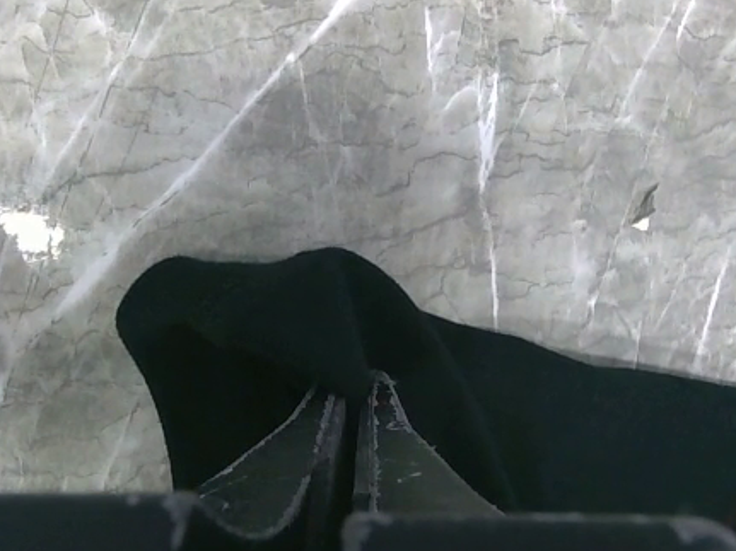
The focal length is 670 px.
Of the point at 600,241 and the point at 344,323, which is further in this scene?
the point at 600,241

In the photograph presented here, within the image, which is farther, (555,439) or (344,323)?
(555,439)

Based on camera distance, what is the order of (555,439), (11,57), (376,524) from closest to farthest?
(376,524)
(11,57)
(555,439)

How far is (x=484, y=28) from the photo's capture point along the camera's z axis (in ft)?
0.599

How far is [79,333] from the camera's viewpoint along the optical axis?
6.10 inches

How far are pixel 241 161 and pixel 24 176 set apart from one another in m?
0.048

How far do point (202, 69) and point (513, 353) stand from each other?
4.39 inches

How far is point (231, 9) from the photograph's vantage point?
16.0 centimetres

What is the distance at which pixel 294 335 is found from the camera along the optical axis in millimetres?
158

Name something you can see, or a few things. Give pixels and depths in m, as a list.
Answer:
- cloth (306, 316): 0.160 m

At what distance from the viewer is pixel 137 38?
0.154 metres

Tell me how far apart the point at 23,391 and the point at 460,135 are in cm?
12.6

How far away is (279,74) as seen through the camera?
0.542 feet

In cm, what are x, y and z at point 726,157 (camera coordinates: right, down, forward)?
(11.8, -3.9, 21.6)

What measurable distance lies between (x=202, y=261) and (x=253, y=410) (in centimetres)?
3.8

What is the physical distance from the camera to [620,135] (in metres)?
0.201

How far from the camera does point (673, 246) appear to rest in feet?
0.696

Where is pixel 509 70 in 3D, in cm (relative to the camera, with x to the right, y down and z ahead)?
(3.9, -5.7, 18.6)
